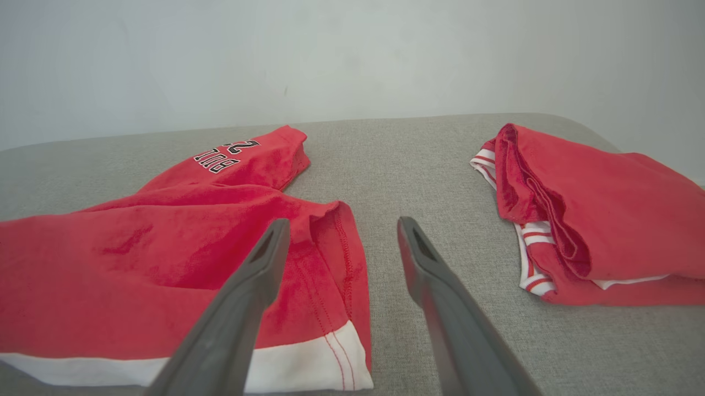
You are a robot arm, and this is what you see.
### If I'm looking through this camera, how far away is the garment seen at (166,258)?
17.0 centimetres

### Pixel (218,132) is how far from the camera?
38.3 centimetres

### Let me check the distance from pixel (603,156) to the garment seen at (166,258).
36.0 centimetres

### Pixel (280,196) farther than pixel (227,269) by?
3.6 centimetres

### Is pixel (516,92) farther from the camera than pixel (603,156), or is it the other way around?
pixel (516,92)

### please estimate depth for pixel (478,49)
48.1 centimetres

### Find the distance between pixel (77,62) and the camera.
49.0 centimetres

